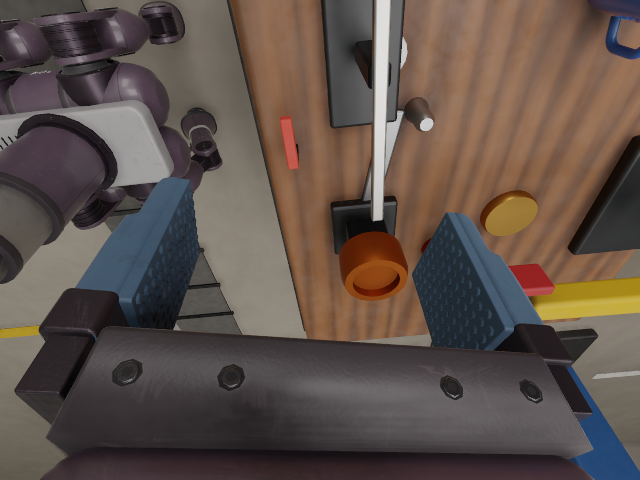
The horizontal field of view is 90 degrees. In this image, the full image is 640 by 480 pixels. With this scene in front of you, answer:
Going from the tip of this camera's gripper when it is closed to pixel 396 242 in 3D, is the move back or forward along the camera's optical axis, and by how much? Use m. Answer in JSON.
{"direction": "forward", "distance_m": 0.393}

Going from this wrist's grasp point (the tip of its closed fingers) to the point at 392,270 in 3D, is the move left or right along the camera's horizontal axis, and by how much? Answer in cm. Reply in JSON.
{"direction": "right", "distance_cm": 11.9}

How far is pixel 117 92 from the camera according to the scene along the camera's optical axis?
695mm

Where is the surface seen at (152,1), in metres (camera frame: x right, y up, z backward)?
(-0.537, 0.764, -1.031)

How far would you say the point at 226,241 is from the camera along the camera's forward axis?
173.9cm

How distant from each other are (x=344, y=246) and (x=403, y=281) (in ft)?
0.362

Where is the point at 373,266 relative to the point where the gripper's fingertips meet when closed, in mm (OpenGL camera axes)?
(86, -45, -381)

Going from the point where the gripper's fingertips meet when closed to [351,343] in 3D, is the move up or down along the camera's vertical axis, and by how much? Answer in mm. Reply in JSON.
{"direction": "down", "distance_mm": 25}

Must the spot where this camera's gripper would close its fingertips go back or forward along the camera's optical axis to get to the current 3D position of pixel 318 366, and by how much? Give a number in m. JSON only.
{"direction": "back", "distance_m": 0.068}

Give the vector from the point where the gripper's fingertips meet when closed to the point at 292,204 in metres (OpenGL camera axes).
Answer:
(-0.049, 0.062, -0.458)

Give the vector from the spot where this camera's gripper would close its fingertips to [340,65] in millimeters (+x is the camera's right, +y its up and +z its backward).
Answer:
(28, 225, -289)

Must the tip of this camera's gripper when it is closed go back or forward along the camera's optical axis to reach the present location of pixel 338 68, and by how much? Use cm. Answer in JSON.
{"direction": "forward", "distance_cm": 29.1}

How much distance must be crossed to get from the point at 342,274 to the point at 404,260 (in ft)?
0.328

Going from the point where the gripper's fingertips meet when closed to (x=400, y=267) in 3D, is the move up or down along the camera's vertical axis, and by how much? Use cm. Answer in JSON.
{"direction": "down", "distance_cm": 4.5}

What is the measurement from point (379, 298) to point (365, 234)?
114 millimetres

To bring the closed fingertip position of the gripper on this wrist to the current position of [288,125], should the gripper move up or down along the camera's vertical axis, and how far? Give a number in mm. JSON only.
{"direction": "up", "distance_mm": 150}

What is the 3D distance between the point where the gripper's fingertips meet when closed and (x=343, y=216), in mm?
454

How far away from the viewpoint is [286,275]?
1.948 meters

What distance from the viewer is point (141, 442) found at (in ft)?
0.164

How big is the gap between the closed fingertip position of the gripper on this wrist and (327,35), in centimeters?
36.5
